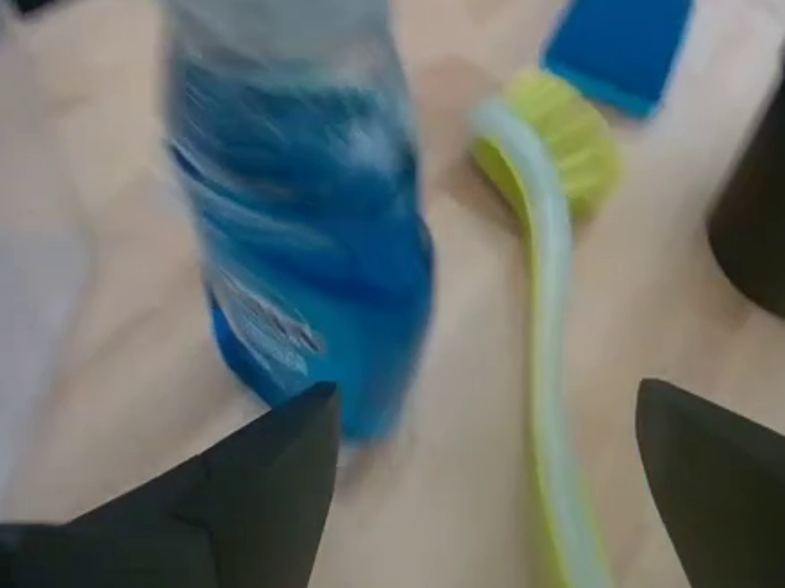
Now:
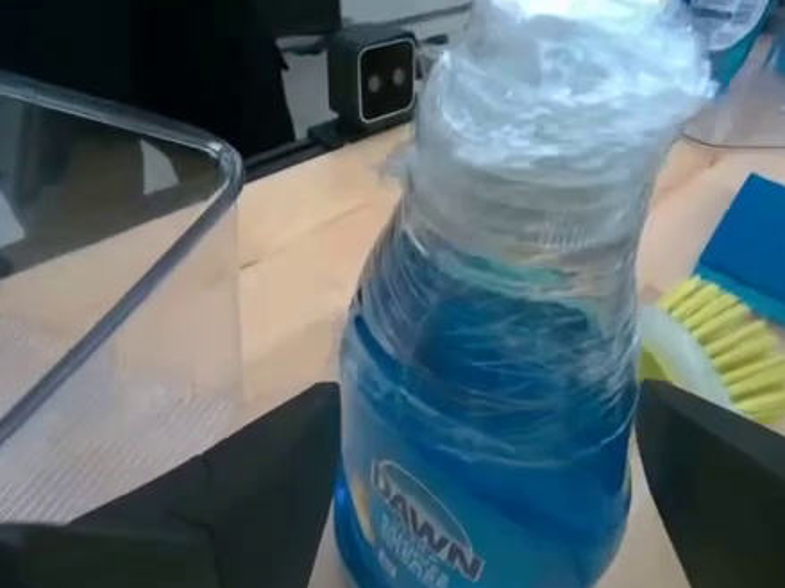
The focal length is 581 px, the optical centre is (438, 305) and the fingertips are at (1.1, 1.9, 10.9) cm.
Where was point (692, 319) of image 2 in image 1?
[528, 108]
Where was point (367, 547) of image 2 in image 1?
[245, 350]
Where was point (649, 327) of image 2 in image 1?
[488, 118]
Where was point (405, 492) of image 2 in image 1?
[252, 292]
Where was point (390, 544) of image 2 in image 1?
[257, 341]
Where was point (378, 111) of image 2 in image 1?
out of view
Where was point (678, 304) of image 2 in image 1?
[516, 96]
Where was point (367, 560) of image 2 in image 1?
[250, 361]
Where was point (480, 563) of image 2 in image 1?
[318, 337]
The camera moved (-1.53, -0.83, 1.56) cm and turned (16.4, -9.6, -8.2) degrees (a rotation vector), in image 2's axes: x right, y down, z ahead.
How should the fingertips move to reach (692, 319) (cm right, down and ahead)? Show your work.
In image 1: (528, 108)
Lens distortion: small
Without the rotation = (528, 108) rotated by (-16.4, 9.6, 8.2) degrees = (640, 298)
Disparity in x = 640 - 692 = -52 px
Pixels from centre = 640 - 438 = 202 px
Depth = (focal length * move right - pixels from centre * move ahead) / disparity = (581 * (-1.53) - 202 * 1.56) / (-52) = (-888.93 - 315.12) / (-52) = -1204.05 / (-52) = 23.2 cm
Right of the camera = (x - centre x) * depth / focal length = (692 - 438) * 23.2 / 581 = 10.1 cm
Down from the camera = (y - centre y) * depth / focal length = (319 - 305) * 23.2 / 581 = 0.6 cm
From the fingertips = (right, down, depth) - fingertips = (10.1, 0.6, 23.2) - (1.1, 1.9, 10.9) = (9.0, -1.3, 12.3) cm
Would the fingertips close on that exact spot? no
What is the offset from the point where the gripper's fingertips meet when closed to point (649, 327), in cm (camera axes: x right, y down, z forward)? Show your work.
In image 1: (488, 118)
Lens distortion: small
Without the rotation = (488, 118) rotated by (-16.4, 9.6, 8.2) degrees = (598, 303)
Disparity in x = 598 - 649 = -51 px
Pixels from centre = 598 - 438 = 160 px
Depth = (focal length * move right - pixels from centre * move ahead) / disparity = (581 * (-1.53) - 160 * 1.56) / (-51) = (-888.93 - 249.6) / (-51) = -1138.53 / (-51) = 22.3 cm
Right of the camera = (x - centre x) * depth / focal length = (649 - 438) * 22.3 / 581 = 8.1 cm
Down from the camera = (y - centre y) * depth / focal length = (327 - 305) * 22.3 / 581 = 0.8 cm
From the fingertips = (right, down, depth) - fingertips = (8.1, 0.8, 22.3) - (1.1, 1.9, 10.9) = (7.0, -1.1, 11.4) cm
Would the fingertips close on that exact spot? no
